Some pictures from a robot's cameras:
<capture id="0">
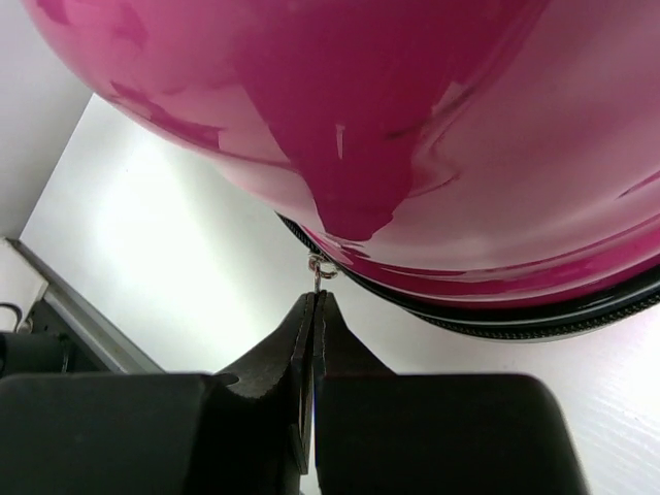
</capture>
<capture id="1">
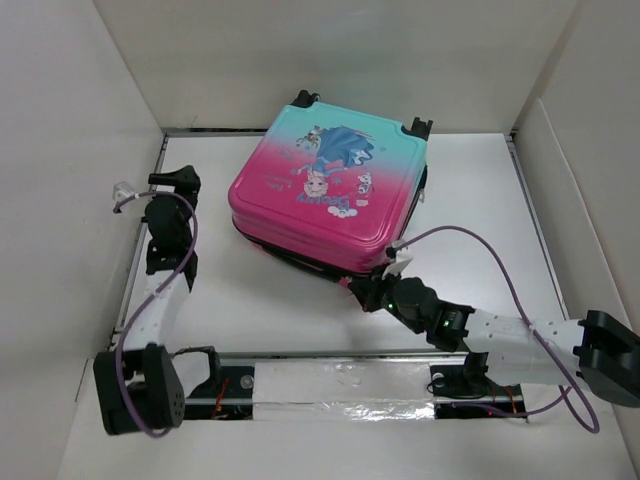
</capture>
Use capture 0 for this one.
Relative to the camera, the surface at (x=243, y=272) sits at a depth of 32 cm.
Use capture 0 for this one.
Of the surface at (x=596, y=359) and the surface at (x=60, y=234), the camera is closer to the surface at (x=596, y=359).
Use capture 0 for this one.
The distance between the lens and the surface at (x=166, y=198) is 41 cm.
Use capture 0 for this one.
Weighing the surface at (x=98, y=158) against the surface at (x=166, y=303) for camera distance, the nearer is the surface at (x=166, y=303).
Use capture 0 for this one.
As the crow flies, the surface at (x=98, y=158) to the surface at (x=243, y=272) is 31 cm.
